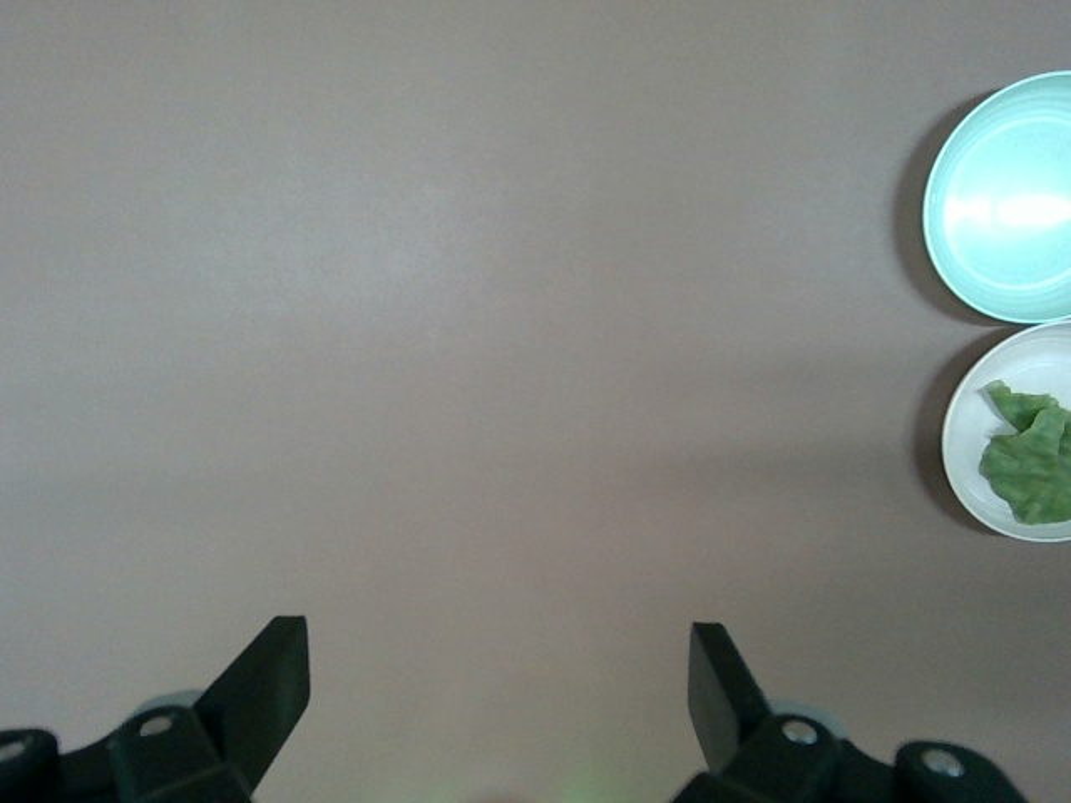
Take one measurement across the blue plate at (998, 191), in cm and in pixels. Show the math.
Physical size ≈ 18.1 cm
Opposite edges: (996, 92), (996, 317)
Size in the image = 317 - 92 = 225 px
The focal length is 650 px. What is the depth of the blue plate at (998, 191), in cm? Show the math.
Depth = focal length · physical size / size in the image = 650 · 18.1 / 225 = 52.3 cm
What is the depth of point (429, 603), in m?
0.644
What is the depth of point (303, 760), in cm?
68.3
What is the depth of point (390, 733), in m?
0.672
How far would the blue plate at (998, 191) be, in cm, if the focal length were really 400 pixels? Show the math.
Depth = focal length · physical size / size in the image = 400 · 18.1 / 225 = 32.2 cm
